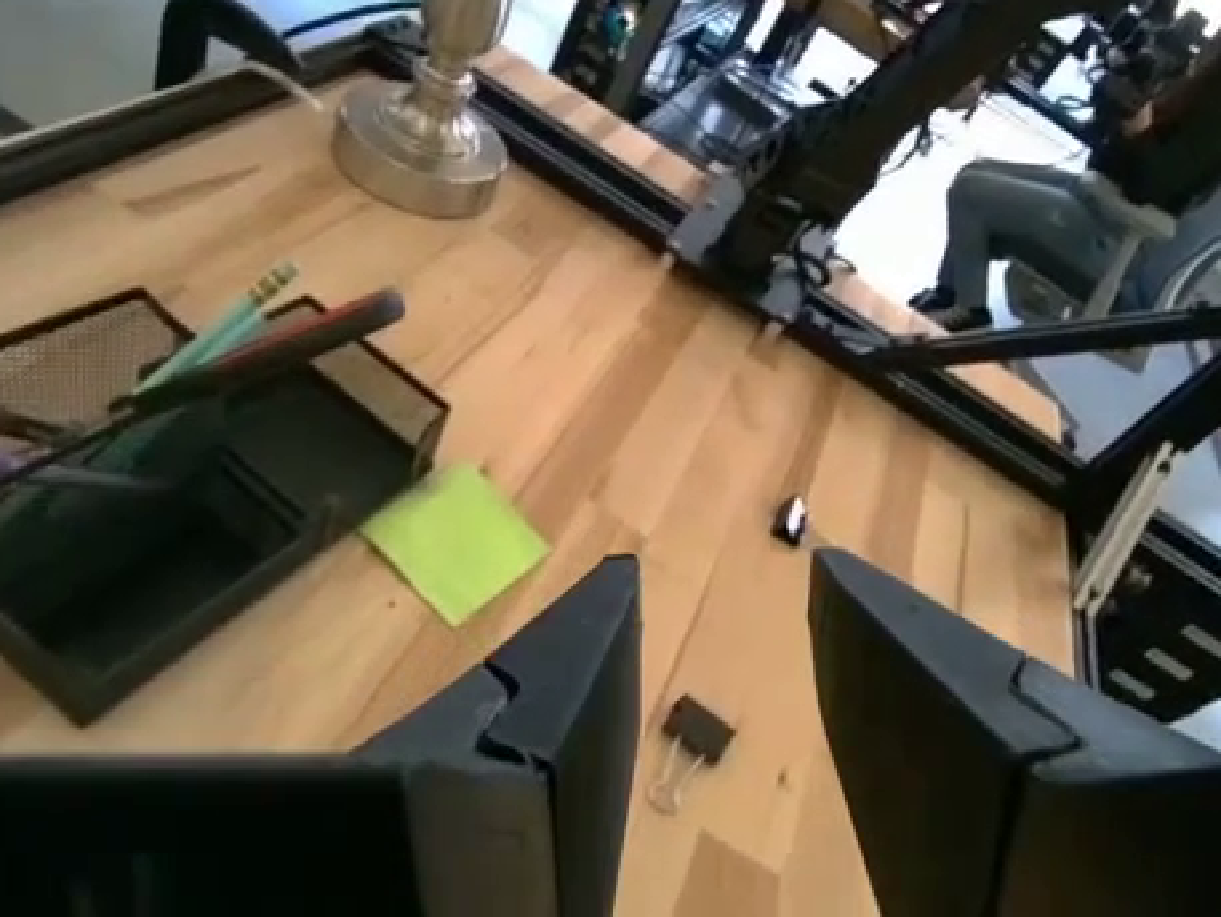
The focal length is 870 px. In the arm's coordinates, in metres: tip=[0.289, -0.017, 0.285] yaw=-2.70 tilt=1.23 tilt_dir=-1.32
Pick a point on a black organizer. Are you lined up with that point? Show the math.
Black organizer: pixel (91, 574)
Where the gripper would land if lowered vertically: below the picture
Gap right in the picture ≈ -0.126 m
Gap up in the picture ≈ 0.159 m
Picture right, in the arm's axes = (cos(yaw), sin(yaw)) = (cos(-2.70), sin(-2.70)) = (-0.904, -0.427)
Picture up, in the arm's axes = (-sin(yaw), cos(yaw)) = (0.427, -0.904)
Move = gap right × picture right + gap up × picture up = -0.126 × (-0.904, -0.427) + 0.159 × (0.427, -0.904) = (0.182, -0.090) m
Target = tip + move = (0.289, -0.017) + (0.182, -0.090) = (0.471, -0.107) m
Length of the move = √(0.182² + (-0.090)²) = 0.203 m
Lined up (within 0.02 m)? 0.203 ≥ 0.02, so no
